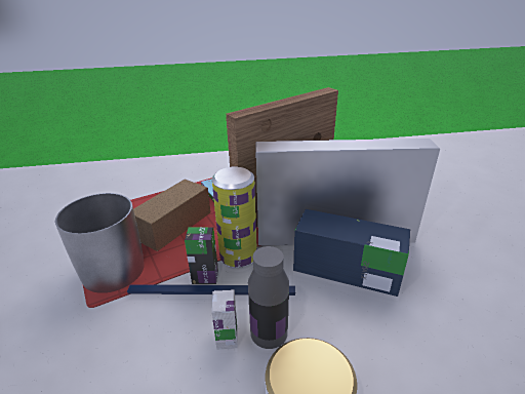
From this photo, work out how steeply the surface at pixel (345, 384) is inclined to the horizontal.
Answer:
0 degrees
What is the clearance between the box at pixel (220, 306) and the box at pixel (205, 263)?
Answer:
69 mm
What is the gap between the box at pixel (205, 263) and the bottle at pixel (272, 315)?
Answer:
81 mm
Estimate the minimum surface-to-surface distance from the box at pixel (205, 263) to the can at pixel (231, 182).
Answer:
11 mm
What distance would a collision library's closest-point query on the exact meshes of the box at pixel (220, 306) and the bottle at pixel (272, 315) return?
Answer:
15 mm
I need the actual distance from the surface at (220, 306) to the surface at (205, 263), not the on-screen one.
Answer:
98 mm
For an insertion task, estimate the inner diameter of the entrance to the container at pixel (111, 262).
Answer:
86 mm
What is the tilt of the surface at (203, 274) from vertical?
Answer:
0 degrees
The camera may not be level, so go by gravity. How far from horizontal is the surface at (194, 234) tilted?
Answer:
1 degree
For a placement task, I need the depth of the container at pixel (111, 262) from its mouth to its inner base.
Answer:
95 mm
